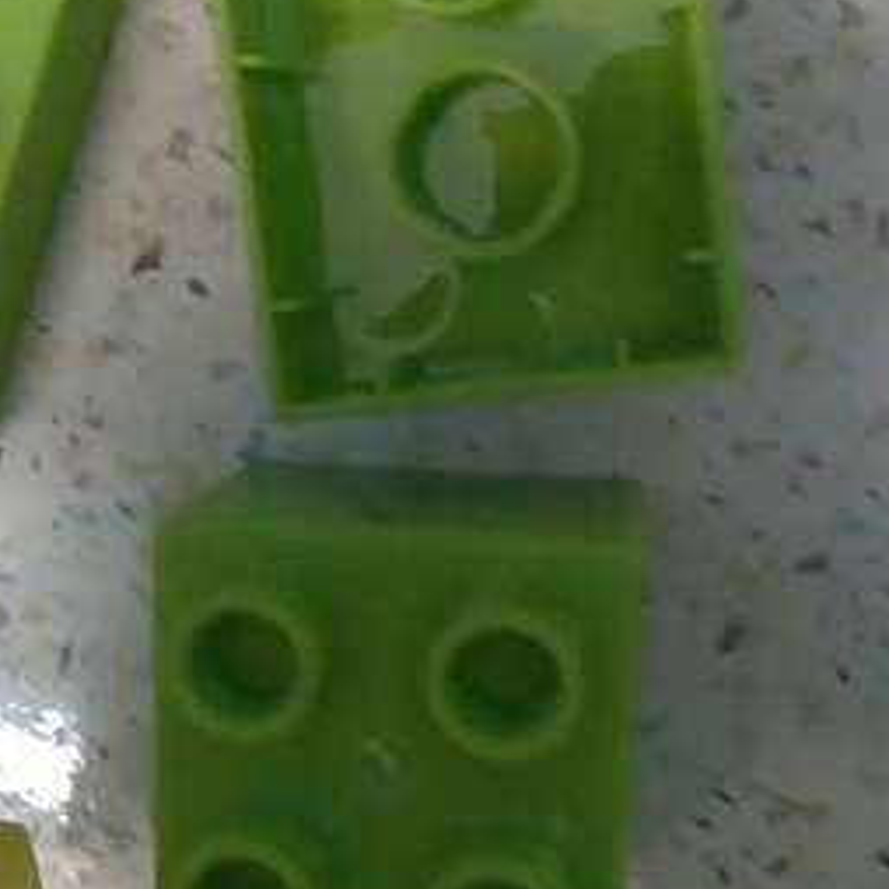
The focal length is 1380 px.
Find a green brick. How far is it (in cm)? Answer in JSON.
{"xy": [397, 656], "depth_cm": 8.7}
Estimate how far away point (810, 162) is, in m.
0.100
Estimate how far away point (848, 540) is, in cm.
10.3
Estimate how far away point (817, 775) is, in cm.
10.6
